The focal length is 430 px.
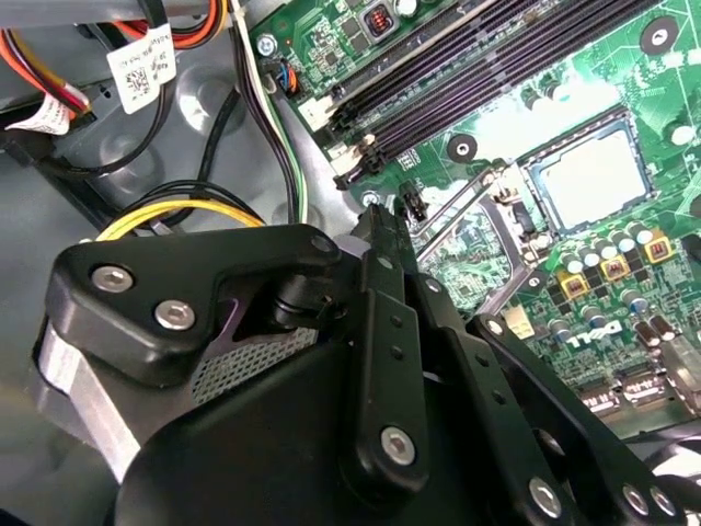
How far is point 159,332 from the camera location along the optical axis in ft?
0.22

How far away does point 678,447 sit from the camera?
17.8 centimetres

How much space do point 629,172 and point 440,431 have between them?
14.7cm

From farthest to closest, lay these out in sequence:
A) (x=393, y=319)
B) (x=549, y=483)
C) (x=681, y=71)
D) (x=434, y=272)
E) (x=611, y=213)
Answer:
1. (x=434, y=272)
2. (x=611, y=213)
3. (x=681, y=71)
4. (x=393, y=319)
5. (x=549, y=483)

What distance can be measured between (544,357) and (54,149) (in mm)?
235

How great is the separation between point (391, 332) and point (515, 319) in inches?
5.55

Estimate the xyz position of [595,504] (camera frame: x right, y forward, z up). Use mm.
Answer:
(45, 79, -45)

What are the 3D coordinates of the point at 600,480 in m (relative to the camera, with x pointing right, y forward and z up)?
(0.047, 0.080, -0.041)

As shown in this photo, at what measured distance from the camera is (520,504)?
6.3 cm

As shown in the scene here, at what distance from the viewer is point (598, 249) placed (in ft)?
0.63

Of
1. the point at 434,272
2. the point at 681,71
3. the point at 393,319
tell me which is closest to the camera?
the point at 393,319

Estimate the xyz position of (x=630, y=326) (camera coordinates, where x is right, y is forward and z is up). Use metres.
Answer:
(0.142, 0.217, -0.033)

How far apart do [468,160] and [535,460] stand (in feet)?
0.43

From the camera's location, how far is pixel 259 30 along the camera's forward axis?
0.527ft

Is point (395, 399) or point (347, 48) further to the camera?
point (347, 48)

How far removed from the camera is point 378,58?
156mm

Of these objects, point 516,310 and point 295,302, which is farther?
point 516,310

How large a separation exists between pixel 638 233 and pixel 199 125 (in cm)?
19.6

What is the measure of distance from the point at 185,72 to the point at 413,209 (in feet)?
0.37

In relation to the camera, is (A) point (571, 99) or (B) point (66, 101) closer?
(B) point (66, 101)

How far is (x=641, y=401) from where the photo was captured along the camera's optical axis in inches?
9.08

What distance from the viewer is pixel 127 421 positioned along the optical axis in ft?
0.21

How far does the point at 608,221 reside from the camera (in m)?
0.19
